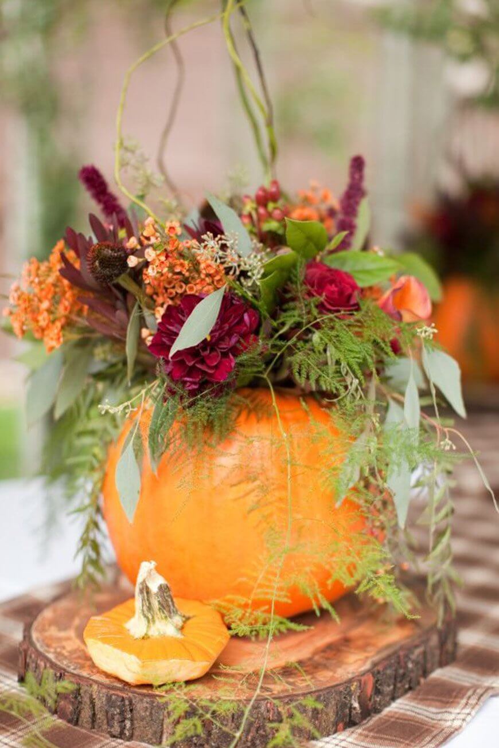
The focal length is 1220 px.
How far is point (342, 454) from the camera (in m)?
1.092
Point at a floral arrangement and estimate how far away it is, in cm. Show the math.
Location: (241, 340)
Edge pixels: (14, 294), (459, 392)
Span in pixels = sqrt((459 - 14)^2 + (392 - 294)^2) = 456 px
Real span ≈ 42.1 cm
Distance from the camera = focal length * real span / span in pixels = 1220 * 42.1 / 456 = 112.6 cm
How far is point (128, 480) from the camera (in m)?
1.085
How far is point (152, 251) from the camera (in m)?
1.065
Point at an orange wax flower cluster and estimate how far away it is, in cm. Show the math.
Location: (44, 299)
Edge pixels: (36, 338), (61, 239)
Span in pixels = sqrt((61 - 36)^2 + (338 - 239)^2) = 102 px
Real span ≈ 9.6 cm
Distance from the camera = focal length * real span / span in pixels = 1220 * 9.6 / 102 = 114.8 cm
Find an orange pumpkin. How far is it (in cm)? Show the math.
Location: (244, 512)
Edge pixels: (111, 539), (349, 499)
Span in pixels = sqrt((349 - 111)^2 + (539 - 499)^2) = 241 px
Real span ≈ 22.0 cm
Distance from the camera = focal length * real span / span in pixels = 1220 * 22.0 / 241 = 111.4 cm
